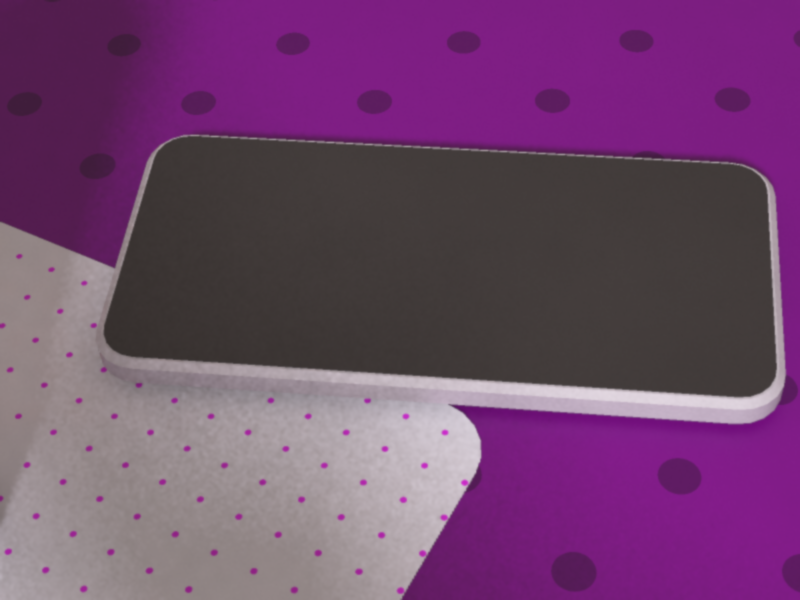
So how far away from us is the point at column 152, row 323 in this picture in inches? I'd estimate 13.3 in.
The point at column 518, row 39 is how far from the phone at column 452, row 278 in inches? Best guess: 3.6 in.
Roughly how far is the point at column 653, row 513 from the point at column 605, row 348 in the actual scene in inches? Around 1.5 in.
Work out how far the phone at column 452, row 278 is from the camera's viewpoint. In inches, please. The phone at column 452, row 278 sits about 13.5 in away.
